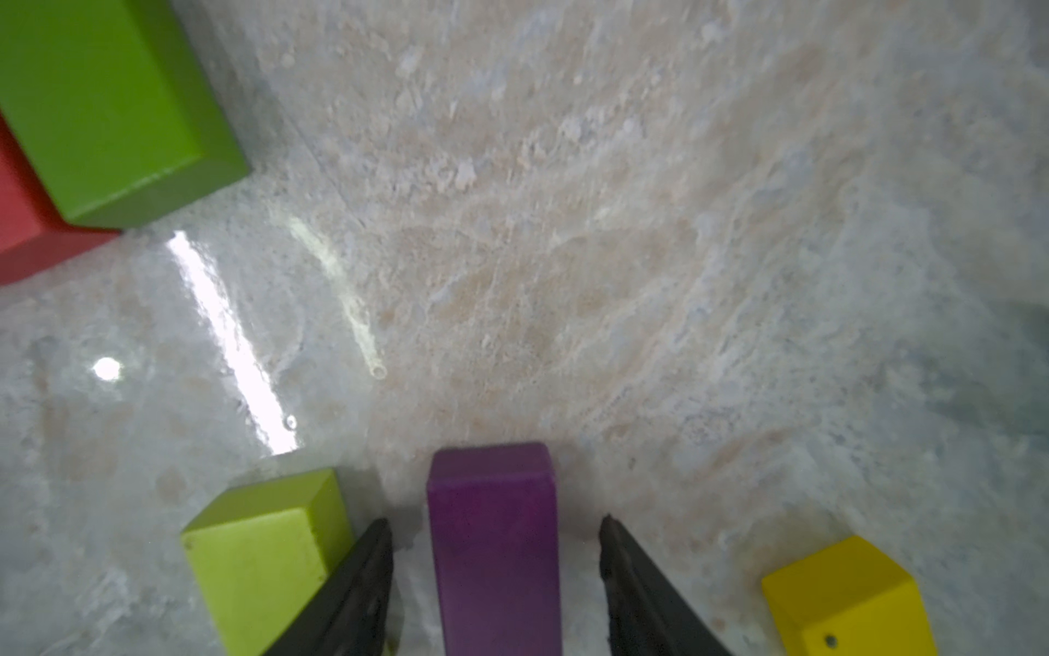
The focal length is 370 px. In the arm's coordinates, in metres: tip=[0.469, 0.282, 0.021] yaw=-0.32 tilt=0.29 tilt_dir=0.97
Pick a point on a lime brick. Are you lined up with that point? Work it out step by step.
Lime brick: at (111, 110)
Where the gripper would land: (503, 537)
Offset right in the image ≈ -0.070 m
Offset up in the image ≈ 0.090 m
Image right, in the arm's axes = (cos(yaw), sin(yaw)) = (cos(-0.32), sin(-0.32)) = (0.949, -0.315)
Image up, in the arm's axes = (-sin(yaw), cos(yaw)) = (0.315, 0.949)
Move = offset right * image right + offset up * image up = -0.070 * (0.949, -0.315) + 0.090 * (0.315, 0.949) = (-0.038, 0.107) m
Goal = tip + move = (0.469, 0.282) + (-0.038, 0.107) = (0.431, 0.389) m
Distance to move = sqrt((-0.038)^2 + 0.107^2) = 0.114 m
Lined up (within 0.02 m)? 0.114 >= 0.02, so no
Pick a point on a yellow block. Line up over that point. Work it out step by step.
Yellow block: at (843, 599)
Where the gripper would land: (503, 537)
Offset right in the image ≈ 0.085 m
Offset up in the image ≈ -0.013 m
Image right, in the arm's axes = (cos(yaw), sin(yaw)) = (cos(-0.32), sin(-0.32)) = (0.949, -0.315)
Image up, in the arm's axes = (-sin(yaw), cos(yaw)) = (0.315, 0.949)
Move = offset right * image right + offset up * image up = 0.085 * (0.949, -0.315) + (-0.013) * (0.315, 0.949) = (0.077, -0.039) m
Goal = tip + move = (0.469, 0.282) + (0.077, -0.039) = (0.546, 0.243) m
Distance to move = sqrt(0.077^2 + (-0.039)^2) = 0.086 m
Lined up before the move (within 0.02 m)? 0.086 >= 0.02, so no
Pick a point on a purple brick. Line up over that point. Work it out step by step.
Purple brick: at (489, 488)
Where the gripper would land: (503, 537)
Offset right in the image ≈ -0.004 m
Offset up in the image ≈ 0.021 m
Image right, in the arm's axes = (cos(yaw), sin(yaw)) = (cos(-0.32), sin(-0.32)) = (0.949, -0.315)
Image up, in the arm's axes = (-sin(yaw), cos(yaw)) = (0.315, 0.949)
Move = offset right * image right + offset up * image up = -0.004 * (0.949, -0.315) + 0.021 * (0.315, 0.949) = (0.003, 0.021) m
Goal = tip + move = (0.469, 0.282) + (0.003, 0.021) = (0.472, 0.303) m
Distance to move = sqrt(0.003^2 + 0.021^2) = 0.021 m
Lined up before the move (within 0.02 m)? 0.021 >= 0.02, so no
